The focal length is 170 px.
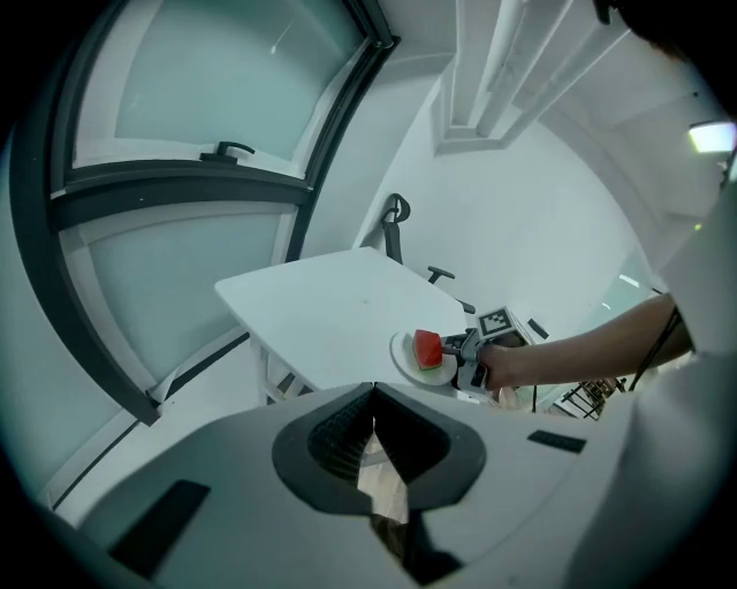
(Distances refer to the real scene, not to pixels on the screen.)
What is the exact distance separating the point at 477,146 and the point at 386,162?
128.9cm

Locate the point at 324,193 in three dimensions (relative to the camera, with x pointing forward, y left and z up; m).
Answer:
(0.716, 0.207, 0.466)

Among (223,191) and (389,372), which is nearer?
(389,372)

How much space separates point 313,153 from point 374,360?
2.698 ft

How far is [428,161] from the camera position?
1.24 m

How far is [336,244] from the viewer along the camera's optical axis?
78.2 centimetres

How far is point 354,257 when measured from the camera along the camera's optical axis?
27.53 inches

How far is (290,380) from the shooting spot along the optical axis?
2.911 feet

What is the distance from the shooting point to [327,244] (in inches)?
31.40

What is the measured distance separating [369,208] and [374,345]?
568 millimetres

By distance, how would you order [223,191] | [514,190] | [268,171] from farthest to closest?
[514,190], [268,171], [223,191]

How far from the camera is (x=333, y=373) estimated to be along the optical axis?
0.26m

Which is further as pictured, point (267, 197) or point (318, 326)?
point (267, 197)

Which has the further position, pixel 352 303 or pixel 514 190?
pixel 514 190

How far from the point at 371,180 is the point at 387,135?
0.20 m

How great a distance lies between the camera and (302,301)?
1.177 feet

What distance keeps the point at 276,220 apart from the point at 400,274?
628mm

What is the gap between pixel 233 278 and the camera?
12.24 inches

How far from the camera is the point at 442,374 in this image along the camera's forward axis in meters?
0.34

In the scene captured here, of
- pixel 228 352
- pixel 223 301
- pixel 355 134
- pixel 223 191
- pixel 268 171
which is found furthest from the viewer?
pixel 228 352

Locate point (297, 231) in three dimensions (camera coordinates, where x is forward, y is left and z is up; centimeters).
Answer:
(81.4, 36.3, 32.3)

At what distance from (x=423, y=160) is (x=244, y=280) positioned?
4.680 ft

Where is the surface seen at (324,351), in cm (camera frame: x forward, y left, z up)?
(28.6, 7.8, -9.6)
